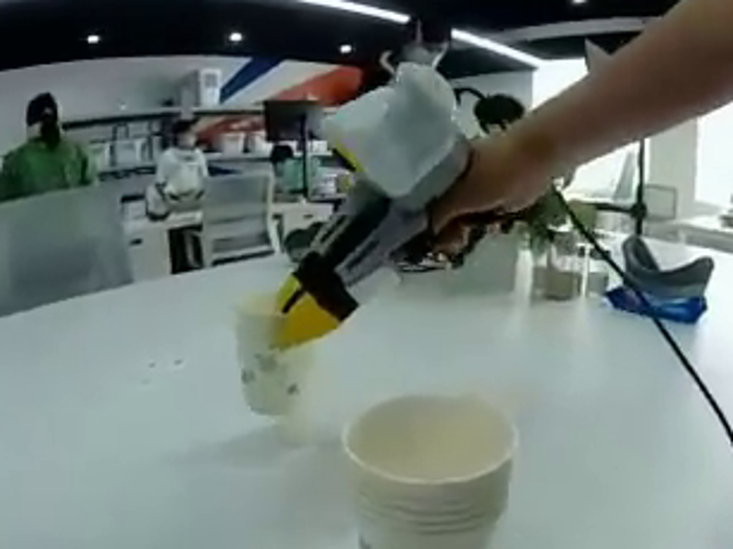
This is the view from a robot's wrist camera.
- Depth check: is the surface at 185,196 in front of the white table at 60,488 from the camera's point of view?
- no
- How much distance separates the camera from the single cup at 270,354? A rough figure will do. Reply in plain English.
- Depth: 0.36 m.
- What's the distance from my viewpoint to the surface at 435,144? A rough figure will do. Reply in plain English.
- Estimated at 0.29 m.
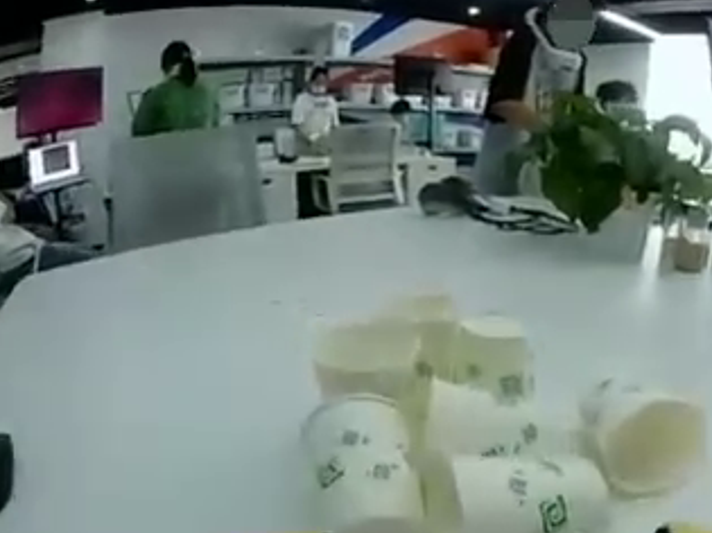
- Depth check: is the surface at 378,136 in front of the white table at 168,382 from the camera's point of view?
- no
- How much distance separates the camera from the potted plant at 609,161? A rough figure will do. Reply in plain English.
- Depth: 0.68 m.
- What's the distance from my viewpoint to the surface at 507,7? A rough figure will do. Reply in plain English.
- Estimated at 5.51 m.
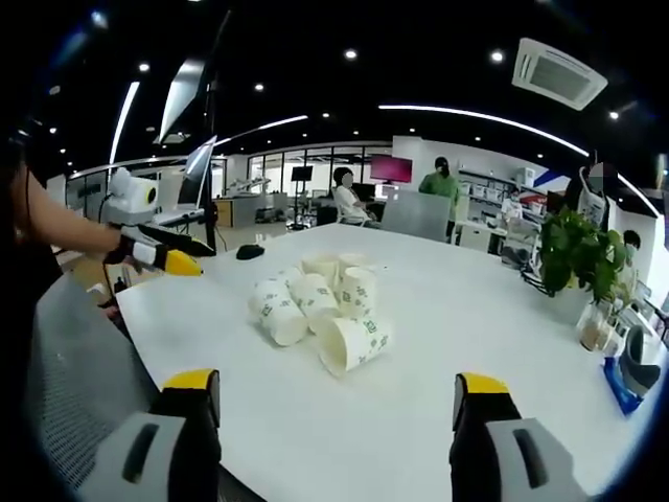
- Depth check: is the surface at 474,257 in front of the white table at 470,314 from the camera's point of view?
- no
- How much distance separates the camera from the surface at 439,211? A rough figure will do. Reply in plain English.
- Depth: 1.26 m.
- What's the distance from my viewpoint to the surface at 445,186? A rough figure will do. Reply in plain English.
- Estimated at 2.07 m.
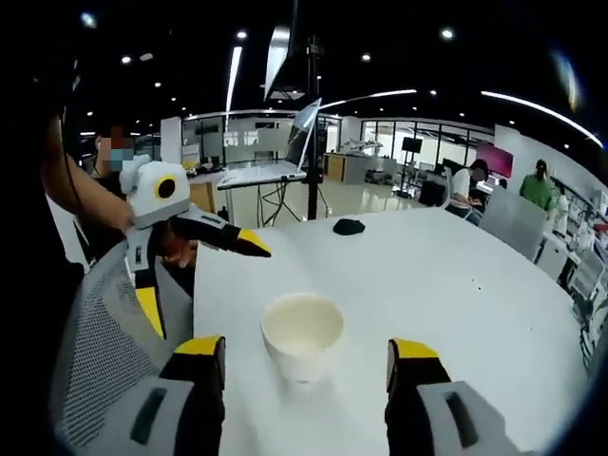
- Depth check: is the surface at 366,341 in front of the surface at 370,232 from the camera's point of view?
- yes
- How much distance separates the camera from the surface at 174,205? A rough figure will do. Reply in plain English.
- Depth: 0.20 m.
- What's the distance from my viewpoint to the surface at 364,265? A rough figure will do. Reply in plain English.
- Estimated at 0.45 m.
